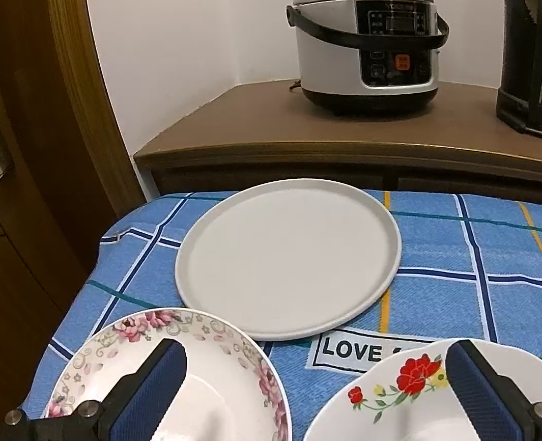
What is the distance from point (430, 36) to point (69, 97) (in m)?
0.462

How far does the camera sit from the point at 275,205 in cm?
33.8

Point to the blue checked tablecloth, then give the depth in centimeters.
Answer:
(489, 278), 20.6 centimeters

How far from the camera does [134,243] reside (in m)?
0.327

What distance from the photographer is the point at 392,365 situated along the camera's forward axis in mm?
147

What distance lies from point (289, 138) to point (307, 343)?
0.837 ft

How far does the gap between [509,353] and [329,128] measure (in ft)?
1.071

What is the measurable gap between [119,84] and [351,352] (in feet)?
1.489

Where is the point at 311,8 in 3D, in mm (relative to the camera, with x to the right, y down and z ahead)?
(40, -275, 336)

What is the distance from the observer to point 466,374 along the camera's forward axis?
7.7 centimetres

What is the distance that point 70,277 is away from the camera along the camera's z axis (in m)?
0.540

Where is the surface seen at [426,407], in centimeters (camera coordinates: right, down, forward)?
(8.4, 10.3, 13.6)

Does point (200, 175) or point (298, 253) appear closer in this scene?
point (298, 253)

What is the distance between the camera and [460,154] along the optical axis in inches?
11.85

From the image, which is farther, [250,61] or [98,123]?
[250,61]

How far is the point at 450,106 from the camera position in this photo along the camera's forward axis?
16.58 inches

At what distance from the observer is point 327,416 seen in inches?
5.21

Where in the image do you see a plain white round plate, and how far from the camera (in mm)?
(289, 258), 271 mm

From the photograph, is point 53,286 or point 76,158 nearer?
point 76,158
